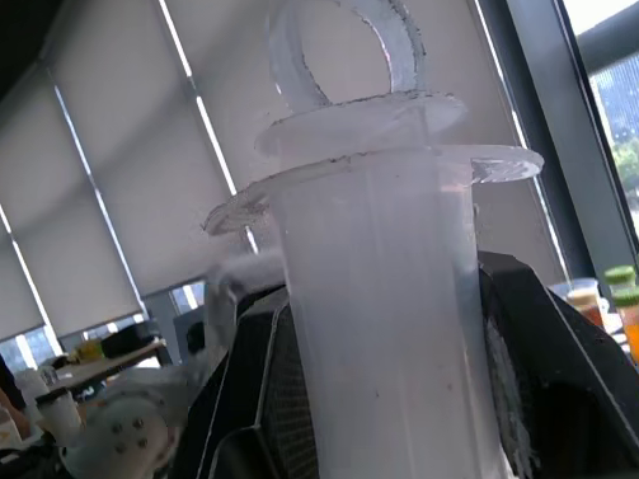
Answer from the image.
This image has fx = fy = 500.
**Question:** How far does the camera sit from the surface at (413, 202)? Reply in plain English.
**Answer:** Roughly 0.074 m.

**Question:** Could you estimate how far the surface at (287, 191) is from the camera? Reply in plain English.
**Answer:** Close to 0.079 m.

**Question:** Calculate the distance from the surface at (408, 128) to the surface at (296, 87). Reply in plain English.
**Answer:** 0.023 m or so.

**Question:** What depth does the camera see the surface at (377, 353) at? Reply in plain English.
**Answer:** Roughly 0.078 m.

**Question:** What's the range from the camera to the surface at (289, 295)? Reply in plain English.
**Answer:** The surface at (289, 295) sits about 0.086 m away.

